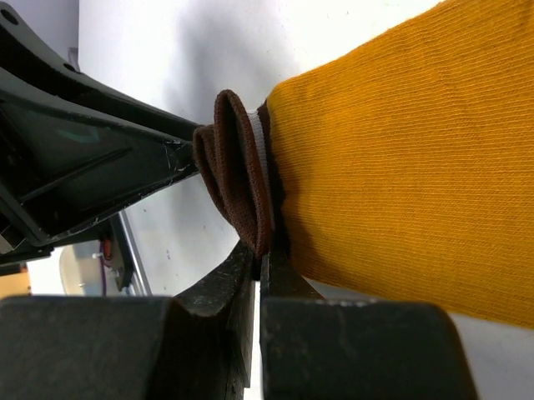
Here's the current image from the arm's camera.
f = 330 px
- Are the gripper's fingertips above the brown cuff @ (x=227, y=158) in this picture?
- no
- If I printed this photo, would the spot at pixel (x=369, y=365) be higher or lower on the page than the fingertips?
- lower
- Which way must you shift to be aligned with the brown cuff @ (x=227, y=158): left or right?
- left
